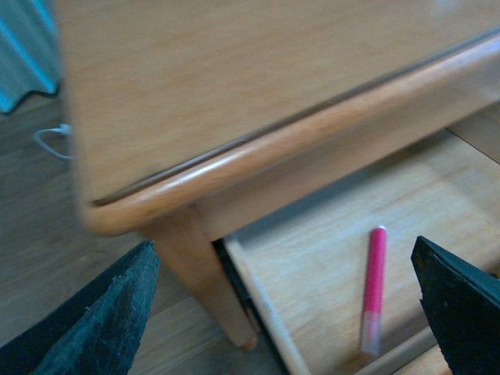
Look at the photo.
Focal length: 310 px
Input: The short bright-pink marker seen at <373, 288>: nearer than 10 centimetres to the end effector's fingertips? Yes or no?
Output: no
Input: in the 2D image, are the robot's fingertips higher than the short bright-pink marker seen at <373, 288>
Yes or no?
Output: yes
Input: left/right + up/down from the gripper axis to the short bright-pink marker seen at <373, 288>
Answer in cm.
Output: right 10.8 centimetres, then down 16.1 centimetres
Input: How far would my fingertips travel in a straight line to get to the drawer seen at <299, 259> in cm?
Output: around 23.7 centimetres
